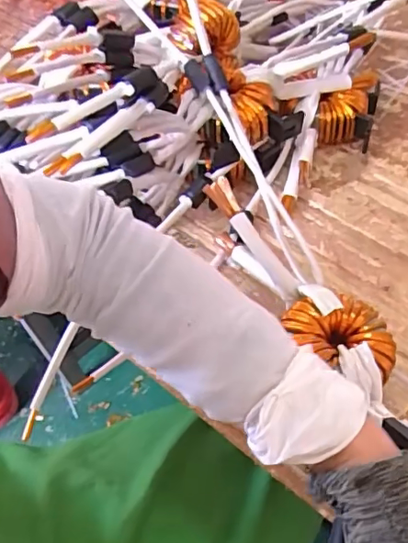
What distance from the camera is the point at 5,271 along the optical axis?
0.269 m

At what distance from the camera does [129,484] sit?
435mm

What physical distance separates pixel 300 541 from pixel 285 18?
62.8cm

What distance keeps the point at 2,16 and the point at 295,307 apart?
67.9cm

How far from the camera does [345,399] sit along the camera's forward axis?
0.898 feet

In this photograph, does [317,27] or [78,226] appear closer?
[78,226]

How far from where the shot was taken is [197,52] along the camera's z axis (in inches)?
21.26

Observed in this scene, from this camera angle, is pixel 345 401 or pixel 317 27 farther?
pixel 317 27

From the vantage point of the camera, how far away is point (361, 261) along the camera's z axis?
1.570 feet

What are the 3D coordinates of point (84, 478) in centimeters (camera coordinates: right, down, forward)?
(-9.8, 17.5, 44.6)

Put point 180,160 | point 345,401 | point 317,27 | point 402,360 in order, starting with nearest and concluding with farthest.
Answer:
point 345,401
point 402,360
point 180,160
point 317,27

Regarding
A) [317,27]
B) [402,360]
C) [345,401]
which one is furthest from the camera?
[317,27]

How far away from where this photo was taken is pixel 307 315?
38.3cm

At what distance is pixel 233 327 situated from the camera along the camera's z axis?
0.288 metres

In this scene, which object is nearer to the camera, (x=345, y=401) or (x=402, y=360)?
(x=345, y=401)

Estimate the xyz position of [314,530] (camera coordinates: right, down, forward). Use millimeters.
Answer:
(107, 253, 479)

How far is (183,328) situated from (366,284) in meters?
0.231

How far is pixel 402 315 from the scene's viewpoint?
43.4cm

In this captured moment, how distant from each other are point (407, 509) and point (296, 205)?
0.347 metres

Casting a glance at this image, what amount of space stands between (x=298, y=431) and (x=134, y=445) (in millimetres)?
236

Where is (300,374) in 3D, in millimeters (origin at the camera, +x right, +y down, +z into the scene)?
(52, 57, 277)

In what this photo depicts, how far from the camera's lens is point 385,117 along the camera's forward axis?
0.607 metres

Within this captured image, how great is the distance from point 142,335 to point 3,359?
1.142 meters
